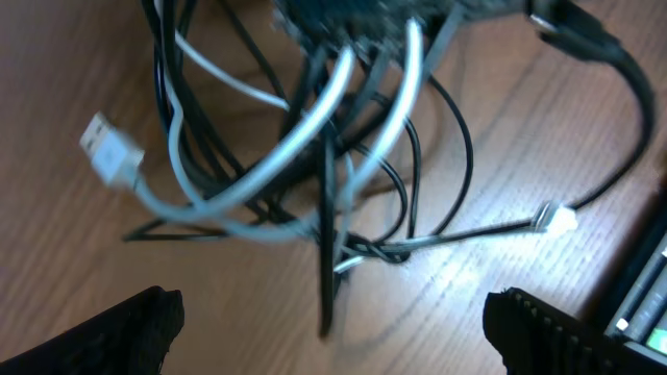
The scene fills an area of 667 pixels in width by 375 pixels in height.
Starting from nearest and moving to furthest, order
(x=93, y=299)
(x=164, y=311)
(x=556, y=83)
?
1. (x=164, y=311)
2. (x=556, y=83)
3. (x=93, y=299)

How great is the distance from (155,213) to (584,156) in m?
0.351

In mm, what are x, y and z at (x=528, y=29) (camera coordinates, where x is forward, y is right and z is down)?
(259, 149, -122)

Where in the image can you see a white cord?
(241, 190)

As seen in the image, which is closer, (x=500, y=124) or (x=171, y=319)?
(x=171, y=319)

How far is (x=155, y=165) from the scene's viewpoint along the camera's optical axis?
0.275m

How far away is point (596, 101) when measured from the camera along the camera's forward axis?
26.4 cm

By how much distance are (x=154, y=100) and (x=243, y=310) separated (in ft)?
0.617

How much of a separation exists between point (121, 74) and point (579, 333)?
0.321 m

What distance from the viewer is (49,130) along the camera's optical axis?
274 millimetres

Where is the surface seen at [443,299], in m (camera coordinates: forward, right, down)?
(0.283, 0.090, 0.094)

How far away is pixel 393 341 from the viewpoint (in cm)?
28.8

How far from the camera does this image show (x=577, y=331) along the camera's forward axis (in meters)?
0.068

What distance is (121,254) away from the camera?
0.284 metres

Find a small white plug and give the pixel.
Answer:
(559, 218)

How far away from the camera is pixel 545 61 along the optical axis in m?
0.261

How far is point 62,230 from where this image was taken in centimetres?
28.2

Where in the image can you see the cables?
[334, 178]

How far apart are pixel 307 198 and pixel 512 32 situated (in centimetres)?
20.5

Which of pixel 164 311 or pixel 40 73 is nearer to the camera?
pixel 164 311
